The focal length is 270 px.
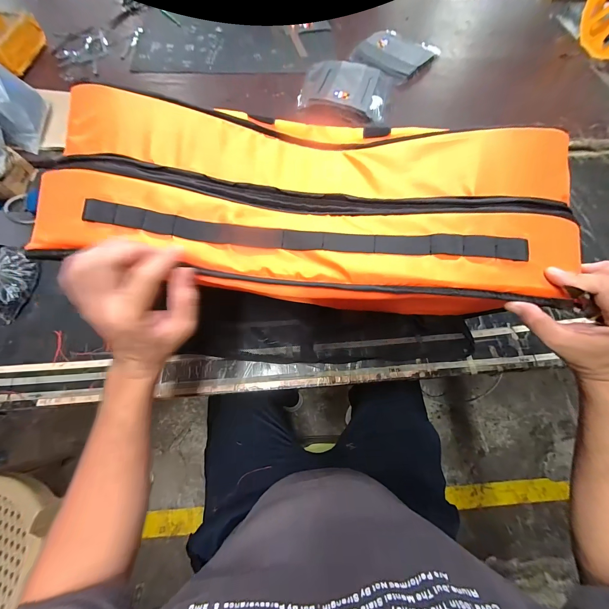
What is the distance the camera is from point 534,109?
34.12 inches

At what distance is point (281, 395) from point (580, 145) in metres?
1.295

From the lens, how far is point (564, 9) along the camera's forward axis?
131.2cm

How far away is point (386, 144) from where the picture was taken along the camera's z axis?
14.94 inches

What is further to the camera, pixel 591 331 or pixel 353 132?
pixel 353 132

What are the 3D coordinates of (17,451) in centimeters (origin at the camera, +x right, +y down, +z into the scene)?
(-127.4, 65.4, 119.3)

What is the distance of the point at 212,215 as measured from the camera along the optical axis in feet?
1.064

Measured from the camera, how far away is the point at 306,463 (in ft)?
2.010

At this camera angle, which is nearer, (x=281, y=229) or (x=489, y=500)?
(x=281, y=229)

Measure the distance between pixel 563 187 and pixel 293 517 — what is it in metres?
0.520

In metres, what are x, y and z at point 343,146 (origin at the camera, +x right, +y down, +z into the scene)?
(0.057, -0.229, 0.390)

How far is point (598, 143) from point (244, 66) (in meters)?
1.120

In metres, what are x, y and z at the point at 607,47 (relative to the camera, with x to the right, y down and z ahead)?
(1.164, -0.990, 1.033)

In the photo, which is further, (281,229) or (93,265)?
(281,229)

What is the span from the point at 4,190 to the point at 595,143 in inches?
62.17

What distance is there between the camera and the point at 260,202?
345 millimetres

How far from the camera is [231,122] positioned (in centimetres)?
36.8

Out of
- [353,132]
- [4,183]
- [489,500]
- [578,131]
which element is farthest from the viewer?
[489,500]

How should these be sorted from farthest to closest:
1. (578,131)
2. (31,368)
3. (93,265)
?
(578,131)
(31,368)
(93,265)

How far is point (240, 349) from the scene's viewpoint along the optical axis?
524mm

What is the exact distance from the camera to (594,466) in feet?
0.979

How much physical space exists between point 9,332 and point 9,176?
386 millimetres

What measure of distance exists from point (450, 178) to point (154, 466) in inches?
53.72
